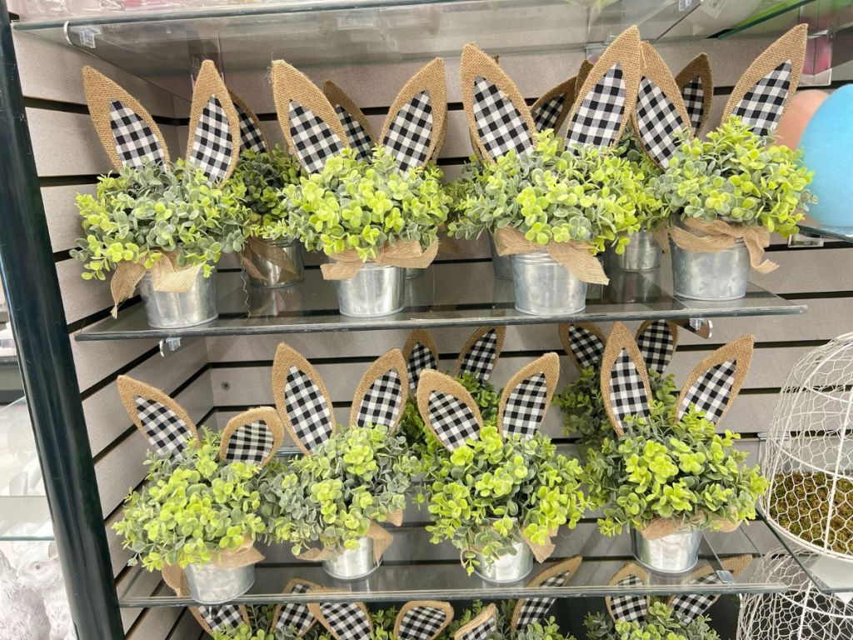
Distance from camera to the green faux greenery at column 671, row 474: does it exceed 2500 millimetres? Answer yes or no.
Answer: No.
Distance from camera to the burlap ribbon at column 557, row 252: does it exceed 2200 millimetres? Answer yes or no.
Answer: No.
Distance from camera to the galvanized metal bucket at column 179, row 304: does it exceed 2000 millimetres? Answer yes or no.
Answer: No.
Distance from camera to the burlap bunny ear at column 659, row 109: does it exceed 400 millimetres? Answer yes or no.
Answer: Yes.
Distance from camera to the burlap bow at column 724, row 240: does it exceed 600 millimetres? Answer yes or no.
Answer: Yes.
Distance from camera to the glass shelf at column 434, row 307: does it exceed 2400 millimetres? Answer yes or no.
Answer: No.
